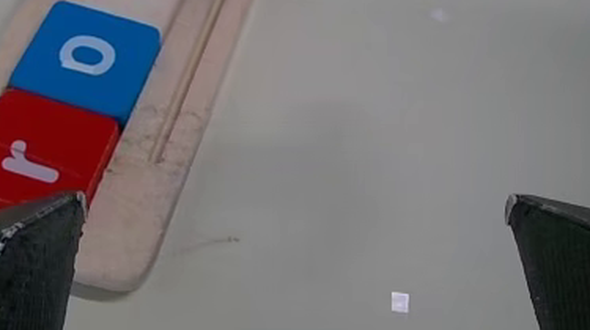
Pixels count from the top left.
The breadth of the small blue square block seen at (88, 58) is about 3.1 cm.
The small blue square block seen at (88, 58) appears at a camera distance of 16.2 cm.
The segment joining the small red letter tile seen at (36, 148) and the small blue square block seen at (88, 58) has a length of 2.9 cm.
